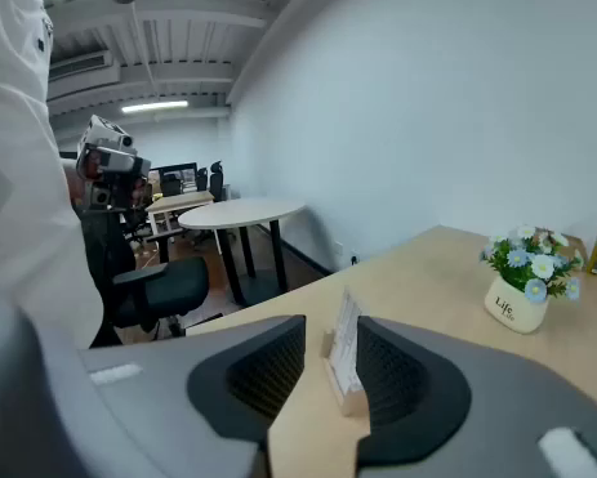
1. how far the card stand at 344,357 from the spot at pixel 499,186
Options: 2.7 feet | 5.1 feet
2.7 feet
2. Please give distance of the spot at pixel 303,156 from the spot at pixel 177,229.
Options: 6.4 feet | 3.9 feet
3.9 feet
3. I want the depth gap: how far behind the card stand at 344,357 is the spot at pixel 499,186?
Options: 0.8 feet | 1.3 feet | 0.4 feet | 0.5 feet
0.8 feet
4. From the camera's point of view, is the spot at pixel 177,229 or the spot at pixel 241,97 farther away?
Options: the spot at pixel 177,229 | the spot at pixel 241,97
the spot at pixel 241,97
